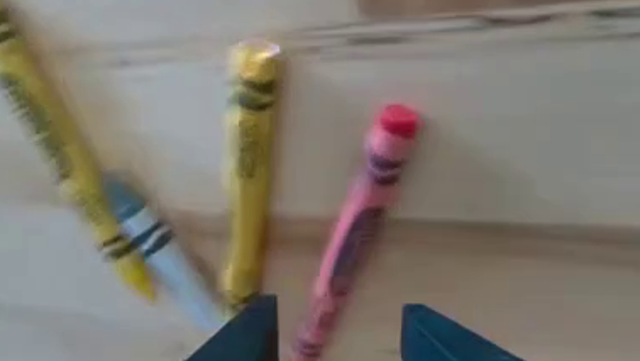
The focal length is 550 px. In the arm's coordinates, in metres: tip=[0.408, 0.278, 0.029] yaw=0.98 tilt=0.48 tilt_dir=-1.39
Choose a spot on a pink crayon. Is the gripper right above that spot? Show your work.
Pink crayon: pixel (388, 143)
Going straight down, the gripper lands at: (390, 237)
Error right in the image ≈ -0.003 m
Error up in the image ≈ 0.027 m
Image right, in the arm's axes = (cos(yaw), sin(yaw)) = (cos(0.98), sin(0.98)) = (0.557, 0.830)
Image up, in the arm's axes = (-sin(yaw), cos(yaw)) = (-0.830, 0.557)
Move = error right · image right + error up · image up = -0.003 · (0.557, 0.830) + 0.027 · (-0.830, 0.557) = (-0.024, 0.013) m
New position = tip + move = (0.408, 0.278) + (-0.024, 0.013) = (0.384, 0.291) m
Length of the move = √((-0.024)² + 0.013²) = 0.027 m
Lined up (within 0.02 m)? 0.027 ≥ 0.02, so no
